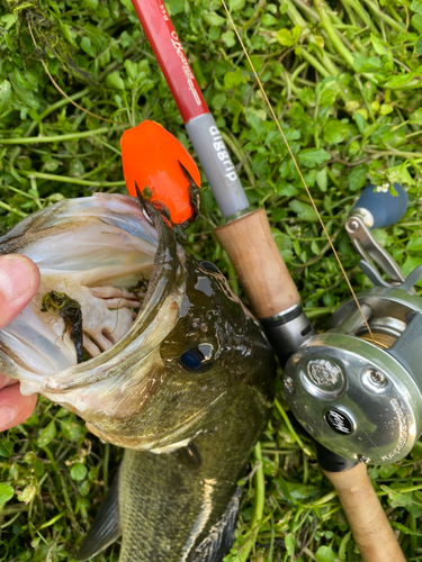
[request] Work out how far the point at [167, 465] is from the camera's viewpoint.
[reply] 370mm
[request] Okay, the point at [247, 94] versus the cork rod grip near [259, 264]: which one's closer to the camera?
[reply] the cork rod grip near [259, 264]
[request] Nearer to camera: the reel handle near [380, 206], or the orange lure near [161, 171]?
[reply] the orange lure
[request] Depth estimate for the point at [186, 105], please.
[reply] 350mm
[request] What depth does the camera see the point at [321, 293] at?
[reply] 417mm
[request] how far is the cork rod grip near [259, 264] from the point at [321, 293] in real life
[reply] 76mm
